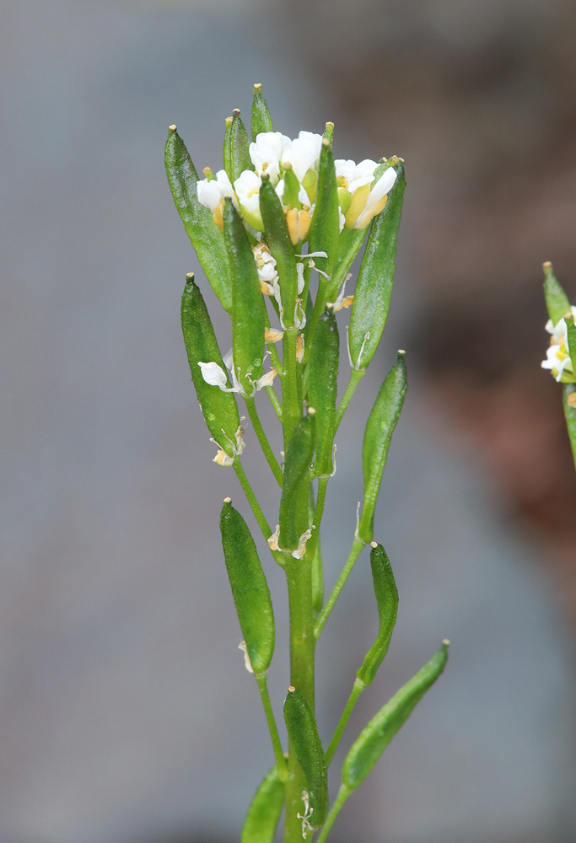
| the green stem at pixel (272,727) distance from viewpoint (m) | 0.064 |
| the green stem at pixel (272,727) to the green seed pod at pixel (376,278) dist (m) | 0.024 |
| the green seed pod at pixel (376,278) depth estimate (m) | 0.062 |
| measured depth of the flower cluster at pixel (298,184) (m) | 0.056 |
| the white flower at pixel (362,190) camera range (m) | 0.058 |
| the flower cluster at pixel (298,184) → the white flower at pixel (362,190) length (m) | 0.004 |
